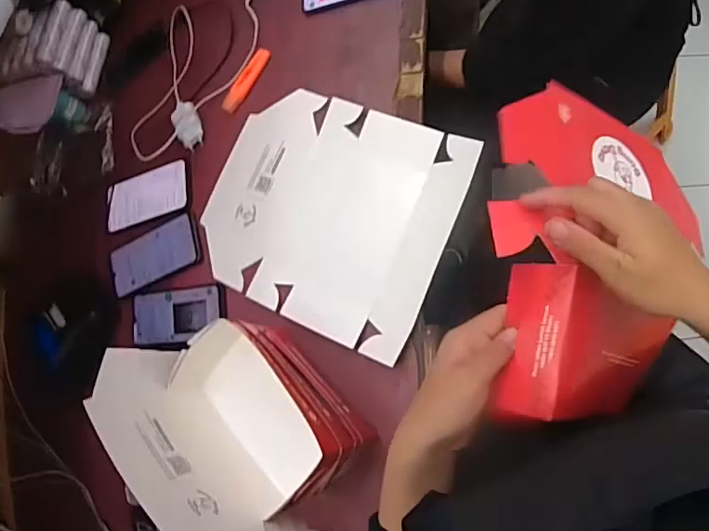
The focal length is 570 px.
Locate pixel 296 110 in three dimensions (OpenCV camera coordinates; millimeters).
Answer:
(-86, -207, 770)

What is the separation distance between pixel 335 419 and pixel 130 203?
0.484 metres

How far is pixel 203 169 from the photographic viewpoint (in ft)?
2.657

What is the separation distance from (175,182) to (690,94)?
1328 millimetres

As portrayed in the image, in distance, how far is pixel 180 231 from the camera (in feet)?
2.631

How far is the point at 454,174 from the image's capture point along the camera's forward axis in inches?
26.59

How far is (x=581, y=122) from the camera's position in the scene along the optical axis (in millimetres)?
446

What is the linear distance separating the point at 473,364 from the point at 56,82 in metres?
0.827

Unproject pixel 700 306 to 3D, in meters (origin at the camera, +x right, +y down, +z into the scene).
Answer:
(0.216, 0.031, 0.317)

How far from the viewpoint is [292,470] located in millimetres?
539

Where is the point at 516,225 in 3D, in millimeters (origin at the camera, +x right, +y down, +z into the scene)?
(114, -28, 391)

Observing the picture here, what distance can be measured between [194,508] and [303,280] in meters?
0.322

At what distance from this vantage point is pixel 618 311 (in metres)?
0.412

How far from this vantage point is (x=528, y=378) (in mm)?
366

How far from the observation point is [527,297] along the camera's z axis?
0.391 m

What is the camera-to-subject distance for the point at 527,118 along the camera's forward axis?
410mm
